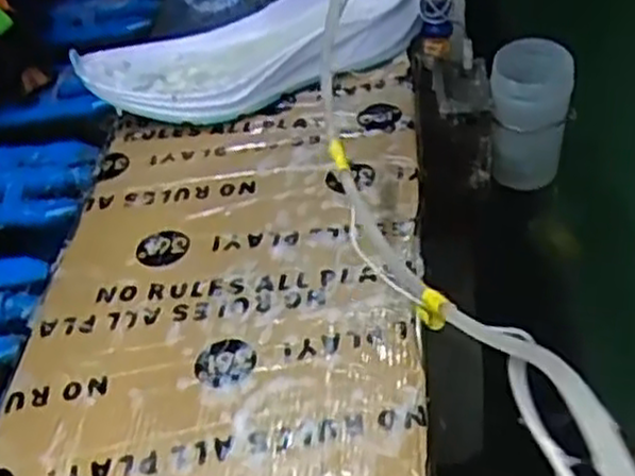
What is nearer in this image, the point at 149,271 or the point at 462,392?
the point at 149,271

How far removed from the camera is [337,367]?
1.421 ft

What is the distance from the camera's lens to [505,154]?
2.451ft

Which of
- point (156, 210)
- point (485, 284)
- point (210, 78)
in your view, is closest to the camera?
point (156, 210)

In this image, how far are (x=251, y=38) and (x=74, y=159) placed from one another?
0.594 ft

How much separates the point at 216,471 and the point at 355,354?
0.313 feet

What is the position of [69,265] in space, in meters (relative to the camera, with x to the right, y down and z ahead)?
(-0.157, 0.018, 0.527)

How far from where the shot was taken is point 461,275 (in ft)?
3.166

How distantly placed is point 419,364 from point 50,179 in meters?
0.382

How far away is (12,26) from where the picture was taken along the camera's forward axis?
693mm

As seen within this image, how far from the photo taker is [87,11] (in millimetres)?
869

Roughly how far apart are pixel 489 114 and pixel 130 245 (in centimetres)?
33.8

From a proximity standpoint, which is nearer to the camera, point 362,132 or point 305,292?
point 305,292

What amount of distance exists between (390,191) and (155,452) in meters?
0.223

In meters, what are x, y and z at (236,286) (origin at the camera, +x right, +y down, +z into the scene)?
(-0.049, 0.030, 0.490)

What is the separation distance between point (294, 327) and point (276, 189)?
0.416 ft

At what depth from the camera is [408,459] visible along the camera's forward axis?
0.384m

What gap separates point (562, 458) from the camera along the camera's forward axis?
0.164m

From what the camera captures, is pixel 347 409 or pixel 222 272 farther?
pixel 222 272

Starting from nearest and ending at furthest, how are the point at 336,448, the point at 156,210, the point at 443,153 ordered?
the point at 336,448 < the point at 156,210 < the point at 443,153

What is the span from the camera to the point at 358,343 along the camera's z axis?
44.1cm

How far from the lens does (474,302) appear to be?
0.990 meters

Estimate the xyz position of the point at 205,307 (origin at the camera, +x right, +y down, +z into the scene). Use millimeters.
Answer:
(-66, 42, 482)
